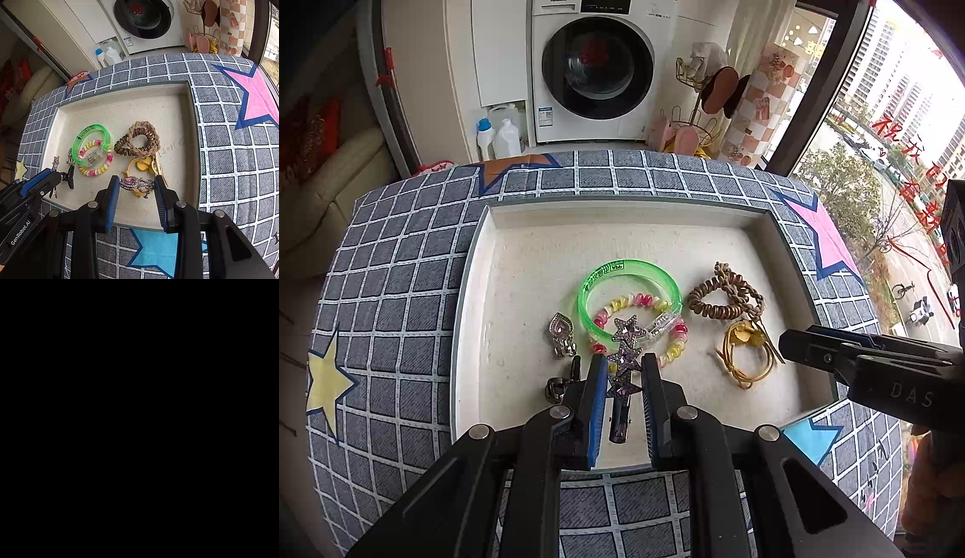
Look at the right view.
The picture puts the point at <597, 99> at a depth of 89.9 cm.
The offset in depth of the tray located at <519, 266> relative to the star hair clip located at <624, 343> is 8.5 cm.
Between the washing machine located at <598, 69> and the checked worktop located at <408, 266>, the one that lies farther from the camera is the washing machine.
Between the point at <672, 135> and the point at <546, 336>, the lens is nearest to the point at <546, 336>.
Between the point at <642, 130> and the point at <646, 206>, the one lying at greater depth is the point at <642, 130>.
Between the point at <548, 141> and the point at <653, 322>, the more distant from the lens is the point at <548, 141>.
